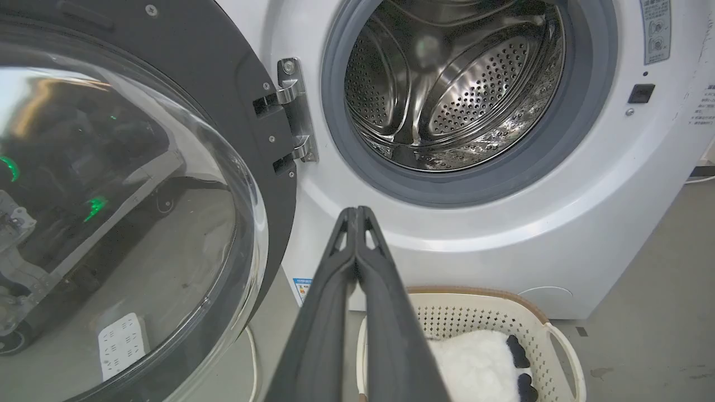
Verify: pixel 510,171 has smaller depth from the camera than pixel 279,18. No
hey which is further back, pixel 463,83 or pixel 291,148 pixel 463,83
Work out whether pixel 182,288 or pixel 319,149 is the more distant one. pixel 319,149
